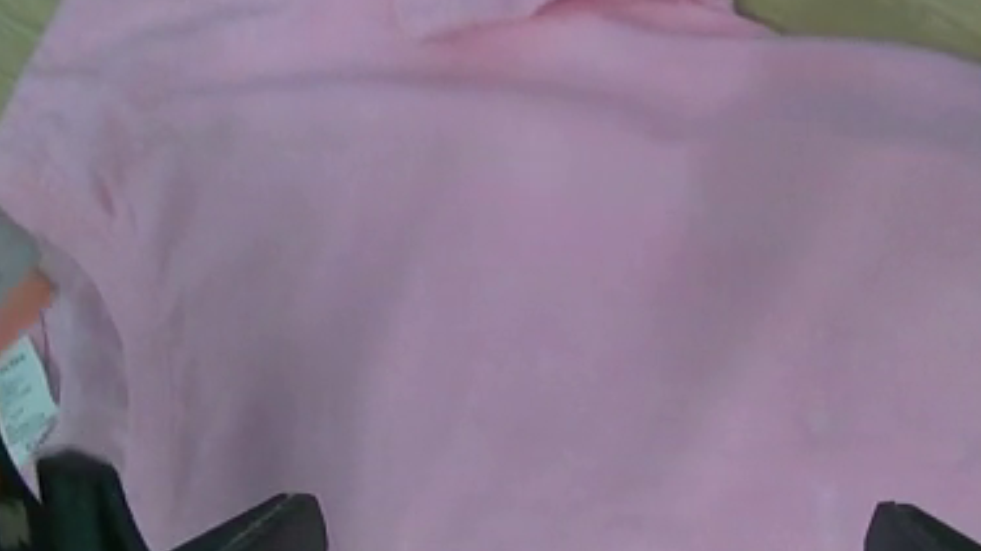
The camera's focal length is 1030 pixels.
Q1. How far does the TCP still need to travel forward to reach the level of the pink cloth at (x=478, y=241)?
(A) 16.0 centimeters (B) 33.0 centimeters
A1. (A)

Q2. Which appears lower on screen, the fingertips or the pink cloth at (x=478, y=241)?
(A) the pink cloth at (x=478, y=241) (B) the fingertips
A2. (B)

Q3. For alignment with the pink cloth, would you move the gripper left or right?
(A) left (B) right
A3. (A)

